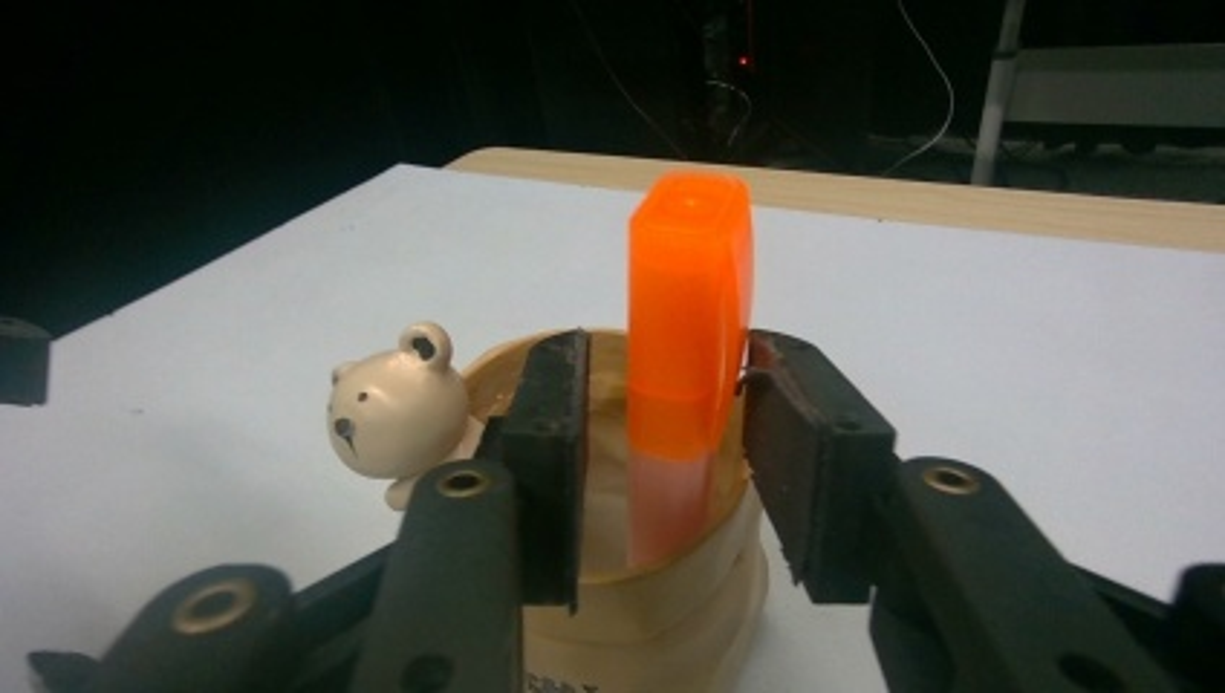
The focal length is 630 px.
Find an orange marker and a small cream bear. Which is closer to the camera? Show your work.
Orange marker: at (691, 333), depth ≈ 8.1 cm
Small cream bear: at (391, 414), depth ≈ 11.1 cm
Depths: 8.1 < 11.1
Closer: orange marker
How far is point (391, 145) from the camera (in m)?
1.259
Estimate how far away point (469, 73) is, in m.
1.341
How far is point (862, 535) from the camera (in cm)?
7.2
